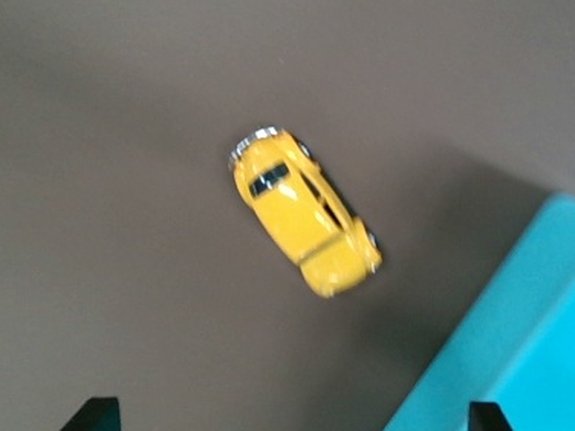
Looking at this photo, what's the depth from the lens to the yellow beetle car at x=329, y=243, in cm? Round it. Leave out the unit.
34
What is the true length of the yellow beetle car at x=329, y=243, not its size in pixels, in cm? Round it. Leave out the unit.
11
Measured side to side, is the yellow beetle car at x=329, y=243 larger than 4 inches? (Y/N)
N
